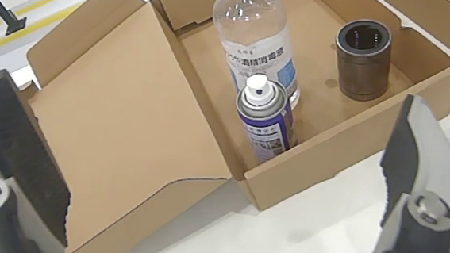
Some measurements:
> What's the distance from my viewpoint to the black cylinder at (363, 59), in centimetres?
Around 35cm.
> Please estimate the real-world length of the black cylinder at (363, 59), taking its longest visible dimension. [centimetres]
My estimate is 8cm.
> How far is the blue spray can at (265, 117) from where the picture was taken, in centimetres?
I'd say 30cm.
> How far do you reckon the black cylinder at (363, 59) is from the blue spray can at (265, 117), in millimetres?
I get 119mm.
